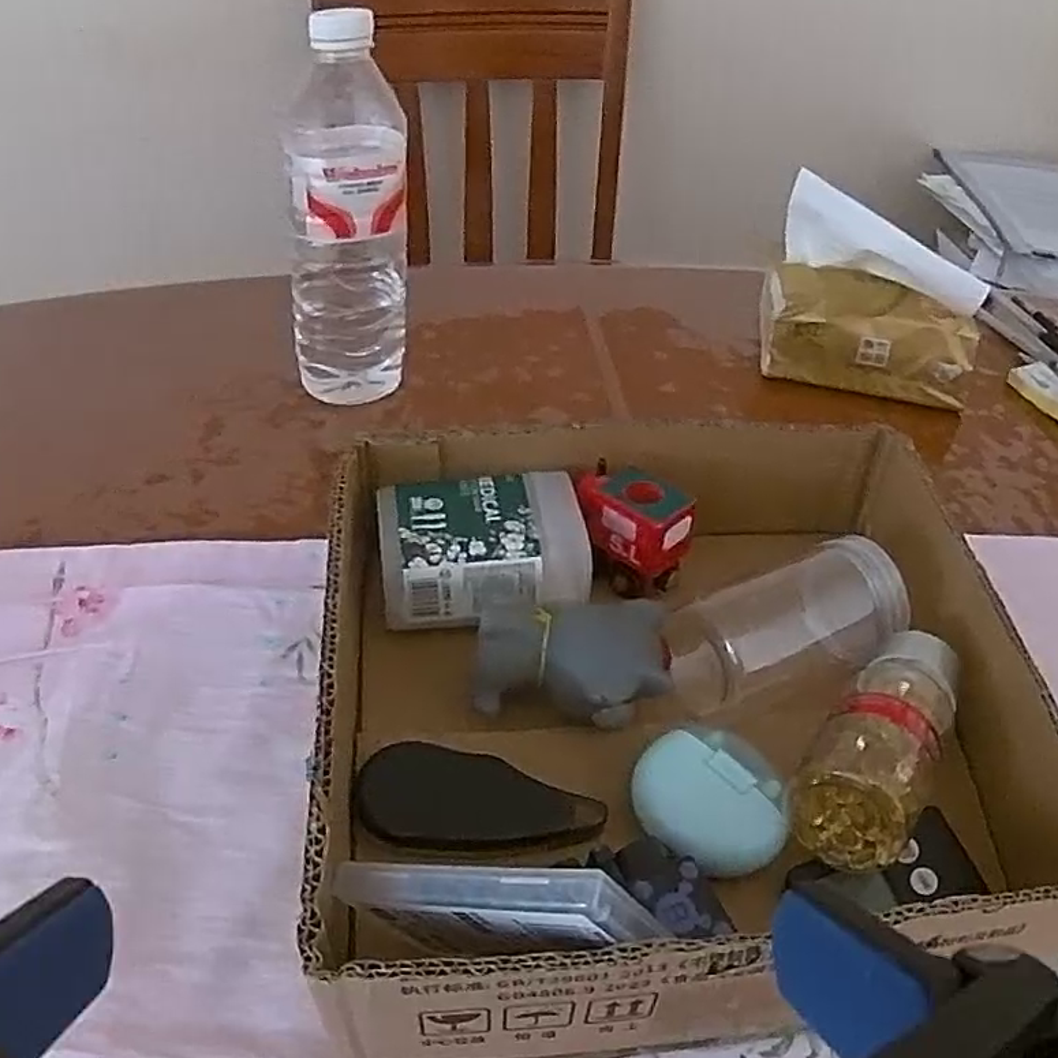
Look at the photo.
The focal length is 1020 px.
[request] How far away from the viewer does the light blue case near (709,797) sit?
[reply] Around 33.5 cm.
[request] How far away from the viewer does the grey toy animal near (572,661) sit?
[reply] Around 36.0 cm.
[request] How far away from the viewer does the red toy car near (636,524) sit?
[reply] Around 40.3 cm.
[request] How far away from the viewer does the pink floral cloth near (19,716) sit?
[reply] Around 40.7 cm.
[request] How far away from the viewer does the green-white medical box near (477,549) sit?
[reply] Around 39.2 cm.
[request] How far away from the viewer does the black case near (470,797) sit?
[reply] Around 34.7 cm.
